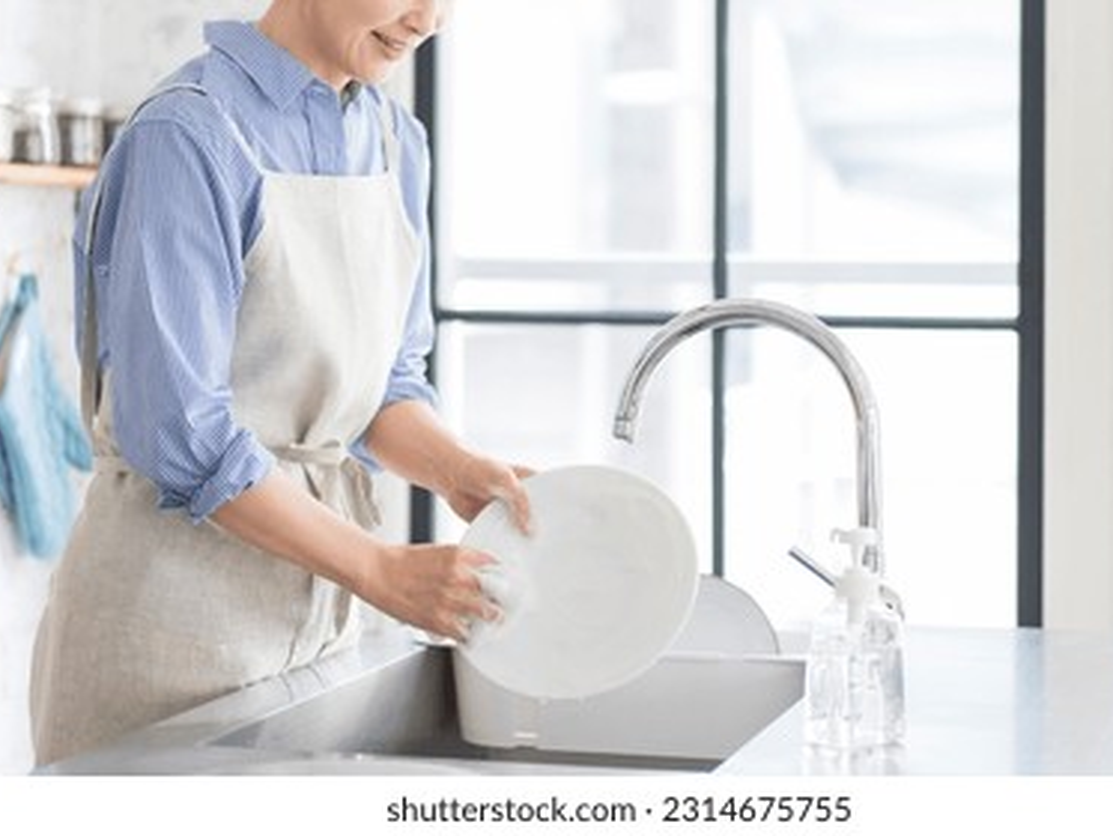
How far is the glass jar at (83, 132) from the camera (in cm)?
401.2
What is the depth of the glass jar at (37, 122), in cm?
391.8
